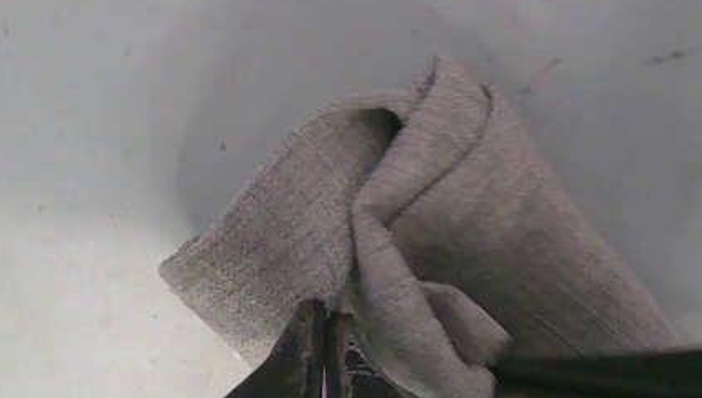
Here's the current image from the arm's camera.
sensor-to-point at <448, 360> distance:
13.6cm
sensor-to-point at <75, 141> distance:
15.8cm
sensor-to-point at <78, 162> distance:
16.0cm
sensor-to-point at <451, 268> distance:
15.3cm
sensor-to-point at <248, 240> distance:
14.1cm
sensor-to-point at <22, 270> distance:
16.5cm
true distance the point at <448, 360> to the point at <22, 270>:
10.2cm
